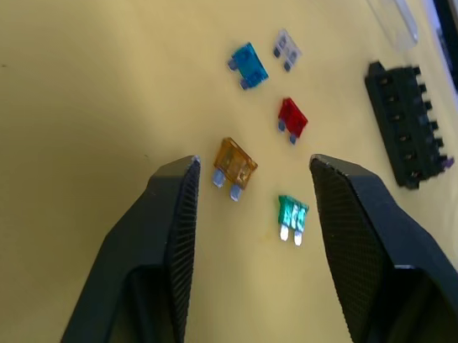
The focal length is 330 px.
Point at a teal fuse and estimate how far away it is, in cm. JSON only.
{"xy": [293, 213], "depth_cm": 14.8}
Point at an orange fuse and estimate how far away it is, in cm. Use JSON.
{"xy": [234, 167], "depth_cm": 13.2}
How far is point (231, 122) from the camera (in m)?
0.14
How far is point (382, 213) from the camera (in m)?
0.07
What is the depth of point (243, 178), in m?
0.13
